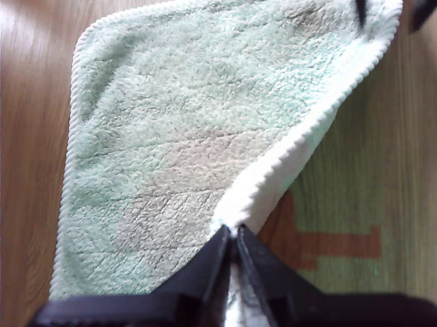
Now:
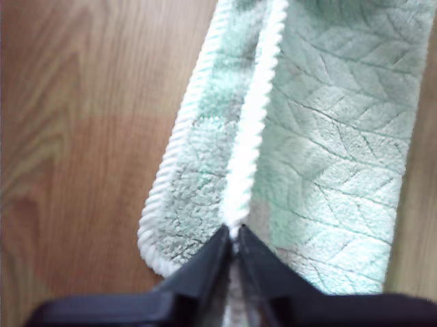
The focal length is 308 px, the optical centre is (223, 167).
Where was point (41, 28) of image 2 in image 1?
[61, 144]
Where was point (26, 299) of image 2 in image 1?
out of view
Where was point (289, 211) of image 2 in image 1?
hidden
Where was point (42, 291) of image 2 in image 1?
out of view
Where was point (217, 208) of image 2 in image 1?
hidden
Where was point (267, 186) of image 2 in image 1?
hidden
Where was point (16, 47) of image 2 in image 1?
[47, 163]
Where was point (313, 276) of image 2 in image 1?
hidden
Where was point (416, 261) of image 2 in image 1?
[399, 273]
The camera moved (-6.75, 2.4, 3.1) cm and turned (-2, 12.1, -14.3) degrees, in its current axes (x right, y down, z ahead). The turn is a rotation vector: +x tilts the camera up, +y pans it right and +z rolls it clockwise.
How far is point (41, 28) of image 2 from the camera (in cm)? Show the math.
In image 1: (61, 144)
Lens distortion: small
Corrected for the turn = (61, 144) rotated by (2, -12.1, 14.3) degrees = (-20, 75)
Parallax in x = -20 - 41 = -61 px
Pixels from centre = -20 - 223 = -243 px
Depth = (focal length * move right - pixels from centre * move ahead) / parallax = (308 * (-6.75) - (-243) * 3.1) / (-61) = (-2079 - (-753.3)) / (-61) = -1325.7 / (-61) = 21.7 cm
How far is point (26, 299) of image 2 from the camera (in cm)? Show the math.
In image 1: out of view, so can't triangulate
Estimated depth ≈ 19.0 cm
